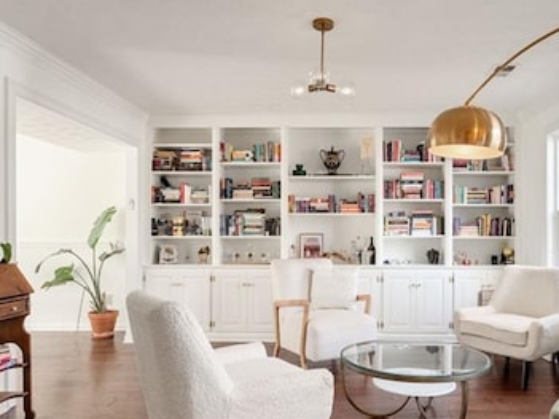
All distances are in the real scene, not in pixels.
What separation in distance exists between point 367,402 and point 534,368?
1785 millimetres

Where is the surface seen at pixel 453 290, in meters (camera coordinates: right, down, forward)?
(1.91, 0.89, 4.91)

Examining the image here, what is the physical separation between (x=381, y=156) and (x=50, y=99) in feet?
10.3

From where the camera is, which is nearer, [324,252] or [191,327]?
[191,327]

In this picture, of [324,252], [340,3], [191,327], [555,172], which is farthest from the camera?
[324,252]

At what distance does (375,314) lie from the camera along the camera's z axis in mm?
4996

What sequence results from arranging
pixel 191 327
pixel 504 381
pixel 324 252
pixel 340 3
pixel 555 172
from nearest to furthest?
pixel 191 327, pixel 340 3, pixel 504 381, pixel 555 172, pixel 324 252

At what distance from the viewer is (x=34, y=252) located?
601 cm

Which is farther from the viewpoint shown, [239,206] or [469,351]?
[239,206]

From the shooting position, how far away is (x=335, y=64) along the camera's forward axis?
12.2ft

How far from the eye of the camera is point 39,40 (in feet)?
11.5

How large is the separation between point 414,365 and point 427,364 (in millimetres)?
91

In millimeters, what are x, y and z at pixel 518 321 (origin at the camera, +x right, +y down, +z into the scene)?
(1947, 907, 3576)

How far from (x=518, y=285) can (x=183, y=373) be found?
10.5 ft

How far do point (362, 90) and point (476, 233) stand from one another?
2106 millimetres

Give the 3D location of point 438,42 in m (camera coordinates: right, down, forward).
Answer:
(1.10, -1.14, 3.21)

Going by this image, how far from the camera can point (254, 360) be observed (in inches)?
101

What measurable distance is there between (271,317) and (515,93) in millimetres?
3337

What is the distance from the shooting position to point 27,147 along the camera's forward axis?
6.08 metres

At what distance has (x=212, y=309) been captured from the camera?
5214mm

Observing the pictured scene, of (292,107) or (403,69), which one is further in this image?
(292,107)

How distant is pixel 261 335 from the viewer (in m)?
5.12

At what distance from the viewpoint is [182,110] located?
533 cm
